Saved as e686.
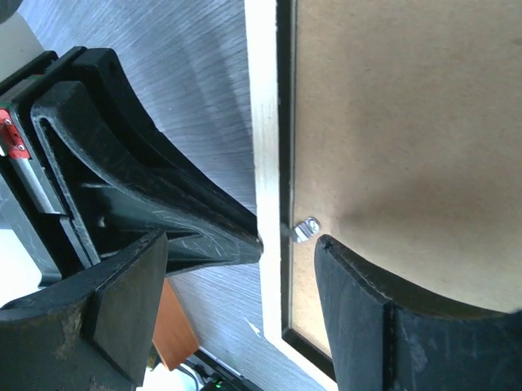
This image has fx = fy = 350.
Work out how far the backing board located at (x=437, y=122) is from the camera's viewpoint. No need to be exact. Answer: 4 in
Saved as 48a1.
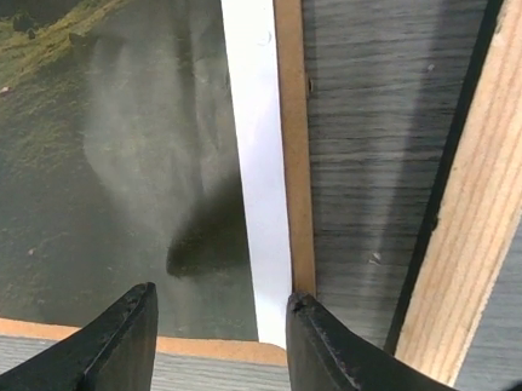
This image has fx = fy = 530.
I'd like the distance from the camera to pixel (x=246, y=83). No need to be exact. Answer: 5 in
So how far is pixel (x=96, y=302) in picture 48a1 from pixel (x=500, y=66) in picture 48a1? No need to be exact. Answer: 5 in
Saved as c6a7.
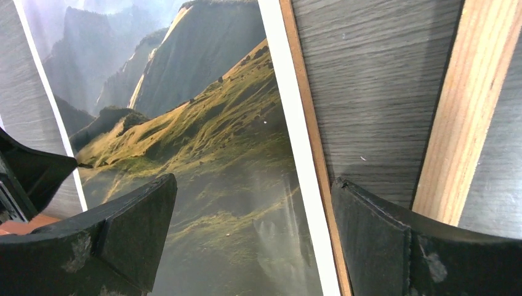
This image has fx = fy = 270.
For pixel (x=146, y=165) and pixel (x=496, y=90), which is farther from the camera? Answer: pixel (x=146, y=165)
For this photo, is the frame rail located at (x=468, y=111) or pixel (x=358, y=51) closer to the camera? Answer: the frame rail located at (x=468, y=111)
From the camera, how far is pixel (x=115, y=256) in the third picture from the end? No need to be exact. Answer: 4 in
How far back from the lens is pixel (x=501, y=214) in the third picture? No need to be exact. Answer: 5 in
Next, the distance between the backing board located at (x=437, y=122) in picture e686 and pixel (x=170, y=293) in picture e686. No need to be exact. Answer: 15 in
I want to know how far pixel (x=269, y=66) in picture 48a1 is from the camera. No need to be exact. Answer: 5 in
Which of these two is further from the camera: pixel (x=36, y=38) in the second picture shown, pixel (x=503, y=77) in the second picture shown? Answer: pixel (x=36, y=38) in the second picture shown
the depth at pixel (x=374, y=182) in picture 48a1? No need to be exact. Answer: 5 in
